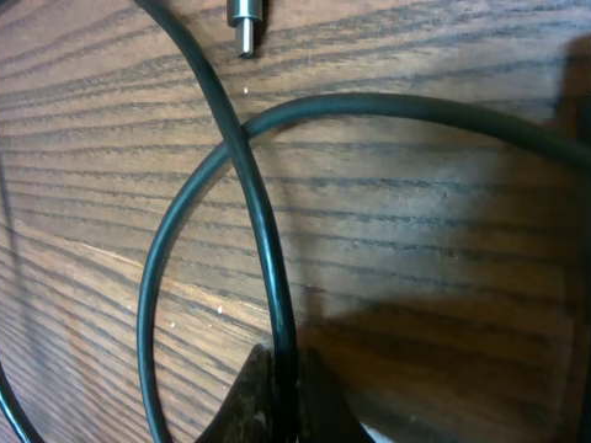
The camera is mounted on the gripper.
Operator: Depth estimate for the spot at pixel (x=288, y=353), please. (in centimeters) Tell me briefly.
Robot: The camera sees the spot at pixel (x=288, y=353) at a depth of 8.7 cm.
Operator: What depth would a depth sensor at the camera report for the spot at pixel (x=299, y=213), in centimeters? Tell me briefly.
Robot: The range from the camera to the spot at pixel (x=299, y=213) is 9.7 cm.
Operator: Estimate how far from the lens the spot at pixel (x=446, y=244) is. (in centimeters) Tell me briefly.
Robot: The camera is separated from the spot at pixel (x=446, y=244) by 8.2 cm.
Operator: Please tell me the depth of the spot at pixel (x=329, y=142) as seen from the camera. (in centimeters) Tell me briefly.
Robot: The spot at pixel (x=329, y=142) sits 9.2 cm from the camera.
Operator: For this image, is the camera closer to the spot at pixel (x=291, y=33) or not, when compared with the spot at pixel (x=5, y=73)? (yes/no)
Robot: Yes.
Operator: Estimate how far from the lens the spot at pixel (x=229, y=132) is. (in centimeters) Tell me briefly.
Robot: The camera is separated from the spot at pixel (x=229, y=132) by 9.7 cm.
